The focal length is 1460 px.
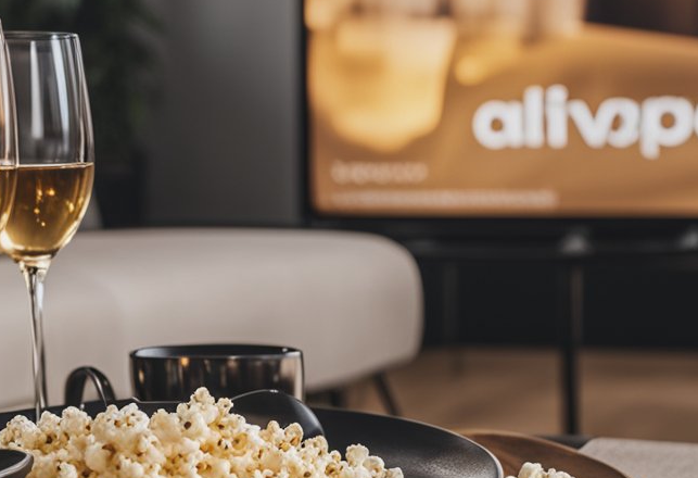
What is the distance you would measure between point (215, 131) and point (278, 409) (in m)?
4.61

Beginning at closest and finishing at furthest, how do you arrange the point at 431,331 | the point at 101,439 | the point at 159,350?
the point at 101,439
the point at 159,350
the point at 431,331

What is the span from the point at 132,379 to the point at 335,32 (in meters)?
2.94

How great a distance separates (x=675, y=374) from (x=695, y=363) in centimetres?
24

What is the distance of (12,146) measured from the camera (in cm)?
66

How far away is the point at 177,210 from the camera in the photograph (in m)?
5.43

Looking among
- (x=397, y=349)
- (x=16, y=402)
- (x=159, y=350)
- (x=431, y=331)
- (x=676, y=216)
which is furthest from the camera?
(x=431, y=331)

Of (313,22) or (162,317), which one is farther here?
(313,22)

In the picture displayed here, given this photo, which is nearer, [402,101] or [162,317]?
[162,317]

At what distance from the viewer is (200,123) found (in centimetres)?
536

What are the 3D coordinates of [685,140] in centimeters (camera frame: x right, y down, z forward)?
(82, -24, 357)

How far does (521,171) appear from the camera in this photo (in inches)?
145

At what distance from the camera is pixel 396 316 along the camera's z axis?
300 centimetres

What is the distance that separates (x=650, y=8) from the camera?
11.8ft

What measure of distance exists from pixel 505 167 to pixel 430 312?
1418 millimetres

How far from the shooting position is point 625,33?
3613mm

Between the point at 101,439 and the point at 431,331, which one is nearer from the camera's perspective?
the point at 101,439

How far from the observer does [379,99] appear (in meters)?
3.78

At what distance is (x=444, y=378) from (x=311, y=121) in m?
1.00

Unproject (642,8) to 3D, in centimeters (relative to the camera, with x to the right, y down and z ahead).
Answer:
(72, -57, 360)

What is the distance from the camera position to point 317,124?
12.6ft

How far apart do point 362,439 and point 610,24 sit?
2936mm

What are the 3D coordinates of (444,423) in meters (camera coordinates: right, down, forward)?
(0.23, 0.44, 3.49)
